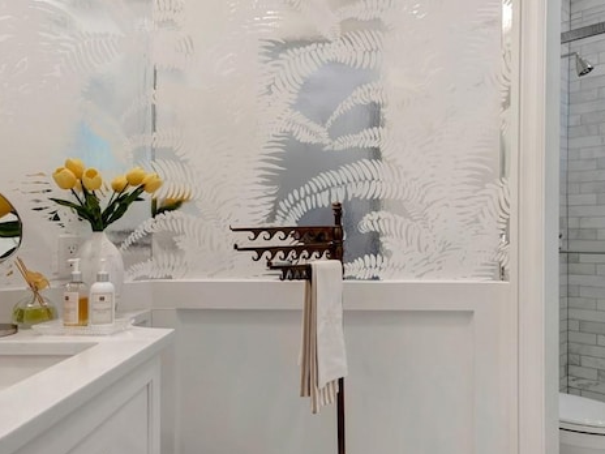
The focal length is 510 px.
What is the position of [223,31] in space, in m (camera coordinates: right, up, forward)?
(-0.24, 0.60, 1.55)

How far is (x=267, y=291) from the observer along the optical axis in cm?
151

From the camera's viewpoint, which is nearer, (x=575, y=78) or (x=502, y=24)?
(x=502, y=24)

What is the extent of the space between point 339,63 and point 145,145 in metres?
0.64

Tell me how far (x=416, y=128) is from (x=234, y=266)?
0.69 m

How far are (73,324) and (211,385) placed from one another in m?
0.53

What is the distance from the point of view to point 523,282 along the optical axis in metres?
1.44

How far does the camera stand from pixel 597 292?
107 inches

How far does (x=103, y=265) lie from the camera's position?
1.26 metres

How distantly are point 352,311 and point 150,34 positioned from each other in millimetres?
1043

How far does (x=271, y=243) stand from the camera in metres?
1.53

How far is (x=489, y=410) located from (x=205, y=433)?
2.77 feet

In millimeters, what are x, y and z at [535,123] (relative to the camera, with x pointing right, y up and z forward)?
(662, 295, 1431)

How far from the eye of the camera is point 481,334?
1.46 m

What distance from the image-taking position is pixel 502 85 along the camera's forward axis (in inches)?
58.2

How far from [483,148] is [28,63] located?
1.25 m

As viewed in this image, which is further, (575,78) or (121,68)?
(575,78)

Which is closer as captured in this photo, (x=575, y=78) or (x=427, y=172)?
(x=427, y=172)

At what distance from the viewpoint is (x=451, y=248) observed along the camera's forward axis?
1.50 m

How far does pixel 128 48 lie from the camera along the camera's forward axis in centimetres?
152

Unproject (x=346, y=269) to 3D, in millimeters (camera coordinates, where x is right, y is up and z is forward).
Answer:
(131, -127, 1516)
